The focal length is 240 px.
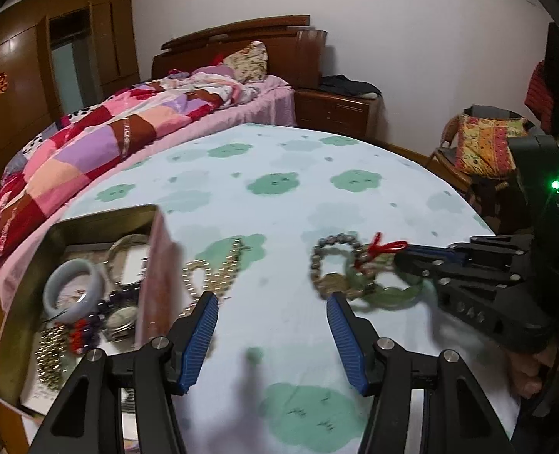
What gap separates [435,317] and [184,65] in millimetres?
2597

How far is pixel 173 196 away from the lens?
0.912ft

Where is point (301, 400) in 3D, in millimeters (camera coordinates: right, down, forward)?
(15, 107, 118)

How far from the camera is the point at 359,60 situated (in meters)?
1.379

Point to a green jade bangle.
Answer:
(388, 297)

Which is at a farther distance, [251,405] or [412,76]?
[412,76]

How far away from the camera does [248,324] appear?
0.161 metres

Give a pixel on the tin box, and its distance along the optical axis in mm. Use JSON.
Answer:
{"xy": [76, 223], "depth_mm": 183}

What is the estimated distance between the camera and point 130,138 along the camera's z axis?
737 millimetres

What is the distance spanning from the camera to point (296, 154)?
0.343 metres

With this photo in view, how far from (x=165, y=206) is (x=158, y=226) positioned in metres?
0.095

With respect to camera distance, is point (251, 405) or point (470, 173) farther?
point (470, 173)

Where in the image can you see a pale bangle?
(72, 289)

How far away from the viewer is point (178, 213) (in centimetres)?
25.5

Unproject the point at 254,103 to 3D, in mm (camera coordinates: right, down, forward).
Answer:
(-139, -711, 1230)

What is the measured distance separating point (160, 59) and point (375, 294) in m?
3.027

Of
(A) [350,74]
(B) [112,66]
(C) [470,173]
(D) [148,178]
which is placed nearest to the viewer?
(D) [148,178]

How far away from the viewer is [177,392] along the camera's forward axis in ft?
0.192

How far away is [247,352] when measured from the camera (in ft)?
0.472

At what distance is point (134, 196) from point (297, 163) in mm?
231
